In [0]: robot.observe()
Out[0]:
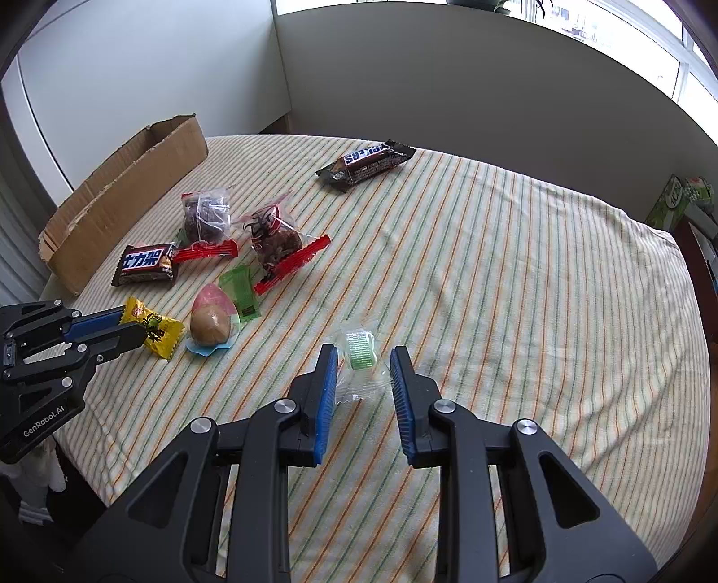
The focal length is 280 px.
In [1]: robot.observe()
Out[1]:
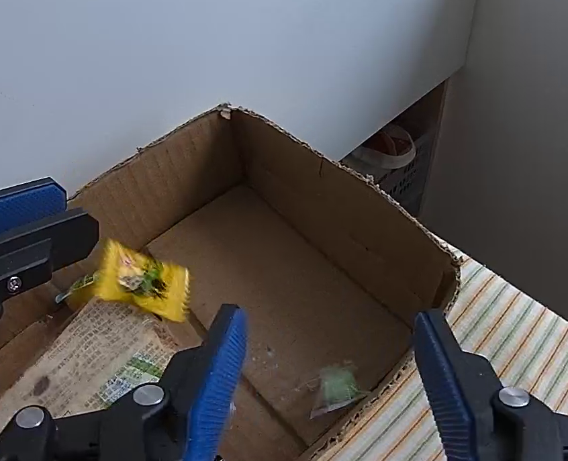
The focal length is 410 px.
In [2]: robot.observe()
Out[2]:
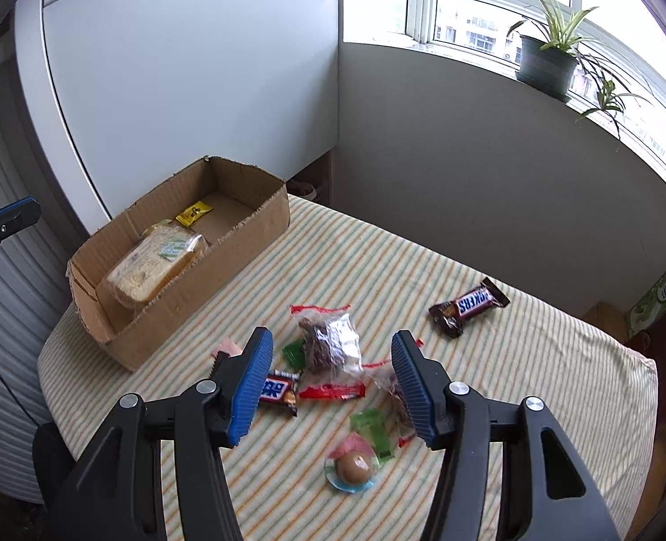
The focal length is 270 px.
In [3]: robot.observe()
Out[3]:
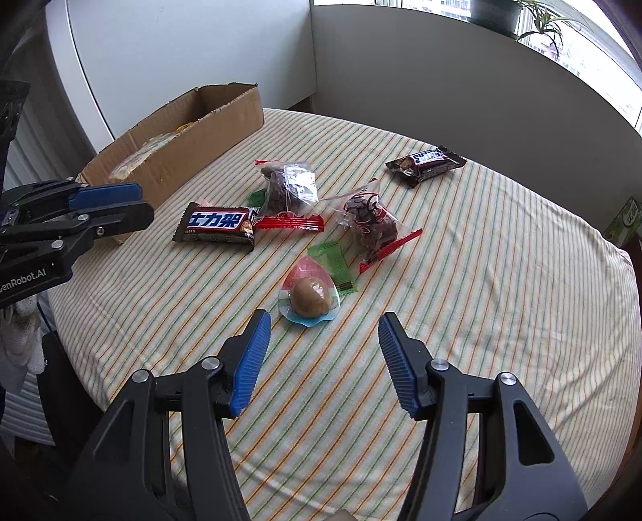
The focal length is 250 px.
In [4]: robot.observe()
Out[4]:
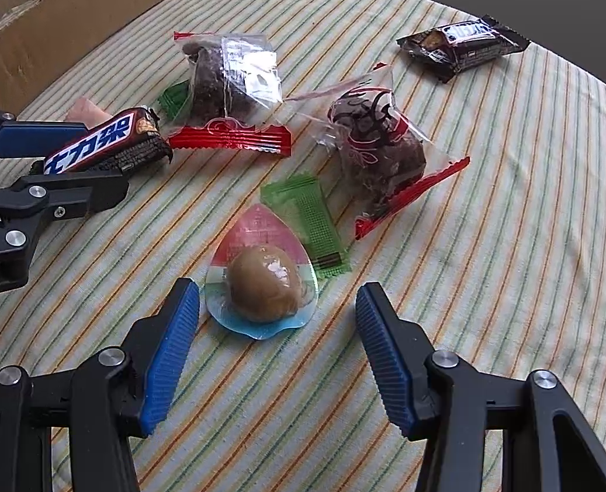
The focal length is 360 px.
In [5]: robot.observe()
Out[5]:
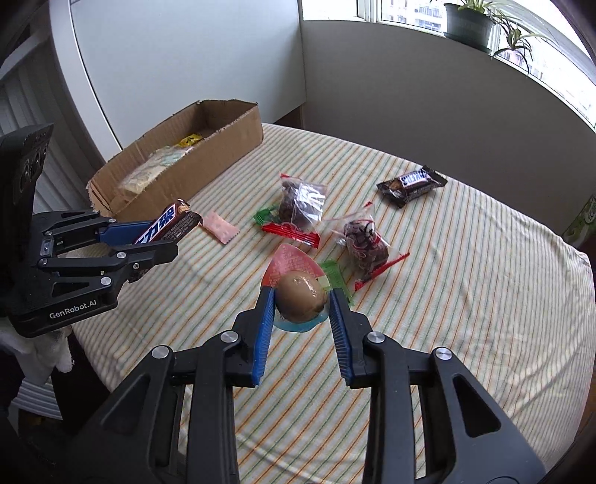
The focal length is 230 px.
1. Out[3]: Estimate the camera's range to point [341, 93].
Point [341, 93] sits about 66.5 cm away.
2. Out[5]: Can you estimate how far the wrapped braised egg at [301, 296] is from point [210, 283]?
~12.1 cm
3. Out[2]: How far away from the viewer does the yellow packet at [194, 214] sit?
Estimated at 33.0 cm.
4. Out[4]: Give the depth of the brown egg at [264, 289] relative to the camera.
Estimated at 11.8 cm.
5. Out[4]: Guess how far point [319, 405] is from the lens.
It's roughly 11.6 cm from the lens.
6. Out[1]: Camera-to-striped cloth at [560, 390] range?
The camera is 16.6 cm from the striped cloth at [560, 390].
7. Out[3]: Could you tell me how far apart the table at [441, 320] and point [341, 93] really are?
Just about 75.3 cm.
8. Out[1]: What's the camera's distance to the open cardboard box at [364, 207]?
I'd estimate 18.8 cm.
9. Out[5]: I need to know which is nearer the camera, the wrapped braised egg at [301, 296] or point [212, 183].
That would be the wrapped braised egg at [301, 296].
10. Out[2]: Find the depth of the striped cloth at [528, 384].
20.1 cm.
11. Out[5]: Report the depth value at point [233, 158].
Roughly 29.9 cm from the viewpoint.
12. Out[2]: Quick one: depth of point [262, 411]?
It's roughly 19.7 cm from the lens.
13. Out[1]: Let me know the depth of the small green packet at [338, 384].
Close to 17.8 cm.
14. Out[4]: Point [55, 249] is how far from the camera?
The depth is 13.7 cm.
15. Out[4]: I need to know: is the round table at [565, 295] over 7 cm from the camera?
yes
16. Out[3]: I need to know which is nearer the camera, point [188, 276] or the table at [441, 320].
The table at [441, 320] is the nearer one.
